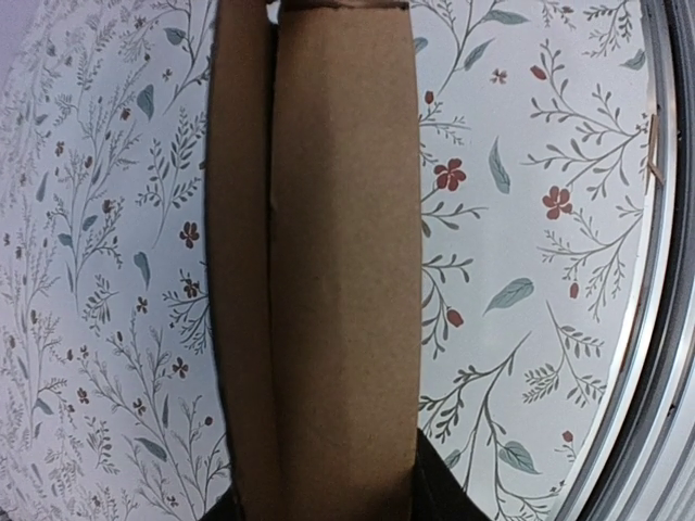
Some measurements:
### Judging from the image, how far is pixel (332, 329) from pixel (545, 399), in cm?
The distance is about 17.3 centimeters.

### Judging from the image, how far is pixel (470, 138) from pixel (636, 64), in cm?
The distance is about 13.4 centimeters.

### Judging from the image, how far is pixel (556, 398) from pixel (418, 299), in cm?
The distance is about 16.7 centimeters.

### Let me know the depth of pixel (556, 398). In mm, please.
It's 177 millimeters away.

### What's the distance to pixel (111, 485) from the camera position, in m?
That's 0.257 meters.

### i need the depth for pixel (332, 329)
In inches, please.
The depth is 2.7 inches.

